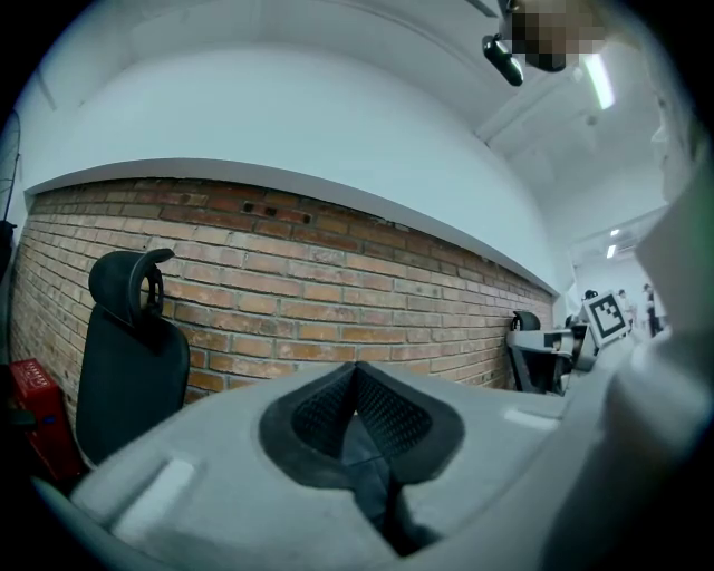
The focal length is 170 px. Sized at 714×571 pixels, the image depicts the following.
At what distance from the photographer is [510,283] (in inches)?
36.73

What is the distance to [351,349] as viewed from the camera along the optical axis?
1.609ft

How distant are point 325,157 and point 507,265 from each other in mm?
1117

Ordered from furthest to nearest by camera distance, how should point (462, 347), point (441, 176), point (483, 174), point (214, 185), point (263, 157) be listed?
point (483, 174), point (462, 347), point (441, 176), point (214, 185), point (263, 157)

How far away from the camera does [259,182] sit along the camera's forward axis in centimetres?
41.6

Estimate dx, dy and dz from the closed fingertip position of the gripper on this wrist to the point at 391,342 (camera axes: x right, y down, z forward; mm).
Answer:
(108, 146, 429)

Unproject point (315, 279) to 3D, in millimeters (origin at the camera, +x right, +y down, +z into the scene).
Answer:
(-123, -12, 493)

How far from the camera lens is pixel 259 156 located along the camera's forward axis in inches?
13.86

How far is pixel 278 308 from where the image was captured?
0.441m

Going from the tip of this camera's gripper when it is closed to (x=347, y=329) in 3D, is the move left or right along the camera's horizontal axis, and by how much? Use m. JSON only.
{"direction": "left", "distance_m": 0.035}

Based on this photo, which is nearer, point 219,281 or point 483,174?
point 219,281

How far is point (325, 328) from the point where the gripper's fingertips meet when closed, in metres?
0.387

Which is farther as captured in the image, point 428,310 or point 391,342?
point 428,310

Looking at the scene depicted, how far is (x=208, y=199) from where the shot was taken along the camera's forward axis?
0.409 metres

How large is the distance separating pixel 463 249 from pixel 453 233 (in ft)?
0.779

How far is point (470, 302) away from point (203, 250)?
106.9 cm

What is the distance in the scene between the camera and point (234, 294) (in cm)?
40.5

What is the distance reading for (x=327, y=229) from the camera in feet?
1.760

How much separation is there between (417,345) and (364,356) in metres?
0.213

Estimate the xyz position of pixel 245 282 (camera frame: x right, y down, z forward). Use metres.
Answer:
(-0.308, -0.002, 0.421)

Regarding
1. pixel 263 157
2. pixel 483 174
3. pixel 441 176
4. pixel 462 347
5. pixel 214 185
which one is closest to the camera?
pixel 263 157

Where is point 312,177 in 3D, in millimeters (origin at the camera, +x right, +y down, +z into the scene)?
(-117, -287, 405)

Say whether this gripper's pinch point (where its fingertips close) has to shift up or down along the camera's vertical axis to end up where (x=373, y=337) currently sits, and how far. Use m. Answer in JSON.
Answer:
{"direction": "down", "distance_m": 0.120}

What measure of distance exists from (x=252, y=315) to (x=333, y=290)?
0.240 m

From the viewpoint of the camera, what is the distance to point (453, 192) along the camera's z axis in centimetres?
61.2

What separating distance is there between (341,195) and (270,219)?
23.4 cm

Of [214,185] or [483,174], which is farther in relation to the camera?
[483,174]
